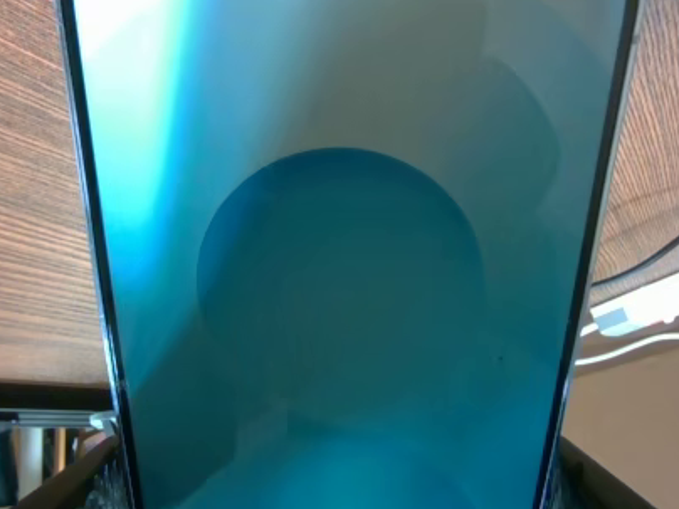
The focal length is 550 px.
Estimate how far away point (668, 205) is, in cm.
31.8
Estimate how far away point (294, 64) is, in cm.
6.7
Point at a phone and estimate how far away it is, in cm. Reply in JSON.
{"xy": [347, 120], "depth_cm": 7.0}
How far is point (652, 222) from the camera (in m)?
0.34
